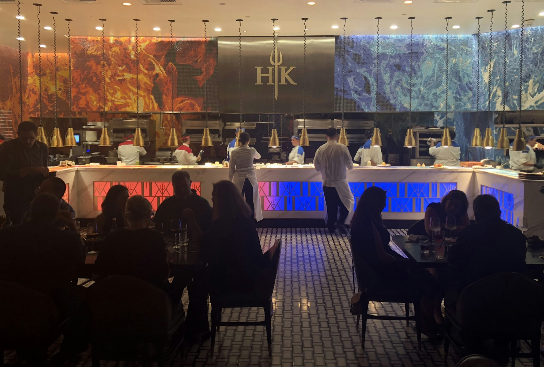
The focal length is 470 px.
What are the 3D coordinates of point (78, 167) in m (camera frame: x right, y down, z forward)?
(-3.64, -0.31, 8.84)

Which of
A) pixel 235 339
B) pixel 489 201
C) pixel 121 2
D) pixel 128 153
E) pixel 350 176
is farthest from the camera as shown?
pixel 128 153

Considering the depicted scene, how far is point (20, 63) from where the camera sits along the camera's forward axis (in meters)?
9.40

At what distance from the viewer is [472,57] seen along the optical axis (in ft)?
31.0

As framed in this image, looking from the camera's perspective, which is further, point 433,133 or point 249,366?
point 433,133

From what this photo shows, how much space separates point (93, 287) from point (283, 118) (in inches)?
367

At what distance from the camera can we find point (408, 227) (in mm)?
8883

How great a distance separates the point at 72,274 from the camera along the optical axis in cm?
310

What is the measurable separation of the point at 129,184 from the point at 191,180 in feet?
4.03

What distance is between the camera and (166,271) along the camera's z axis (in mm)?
3109

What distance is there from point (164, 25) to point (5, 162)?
12.8ft

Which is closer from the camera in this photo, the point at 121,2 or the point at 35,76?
the point at 121,2

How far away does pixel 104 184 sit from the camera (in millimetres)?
8906

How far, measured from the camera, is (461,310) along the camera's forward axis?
3.02m

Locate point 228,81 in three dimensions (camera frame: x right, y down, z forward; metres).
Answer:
(-0.87, -2.04, 9.41)

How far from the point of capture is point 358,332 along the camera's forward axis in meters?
4.20

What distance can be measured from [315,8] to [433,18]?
2194mm

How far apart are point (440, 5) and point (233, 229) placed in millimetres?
5467

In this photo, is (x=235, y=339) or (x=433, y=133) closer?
(x=235, y=339)

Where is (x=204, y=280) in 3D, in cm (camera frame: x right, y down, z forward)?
(-54, 78, 378)

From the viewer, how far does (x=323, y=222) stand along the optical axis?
8945 millimetres

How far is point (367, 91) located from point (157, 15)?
14.2ft

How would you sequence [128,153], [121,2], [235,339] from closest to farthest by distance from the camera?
[235,339], [121,2], [128,153]
